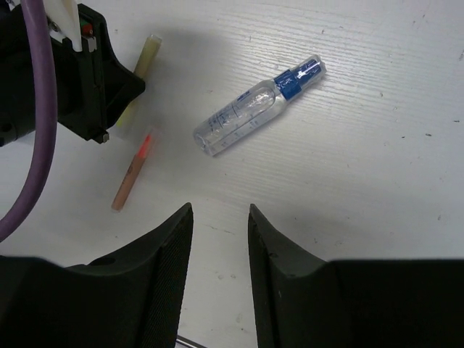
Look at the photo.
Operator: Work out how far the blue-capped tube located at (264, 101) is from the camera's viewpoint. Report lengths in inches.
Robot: About 9.7in
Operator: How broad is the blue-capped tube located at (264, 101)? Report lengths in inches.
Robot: About 1.3in
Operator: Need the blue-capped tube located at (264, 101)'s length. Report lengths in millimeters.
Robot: About 131mm
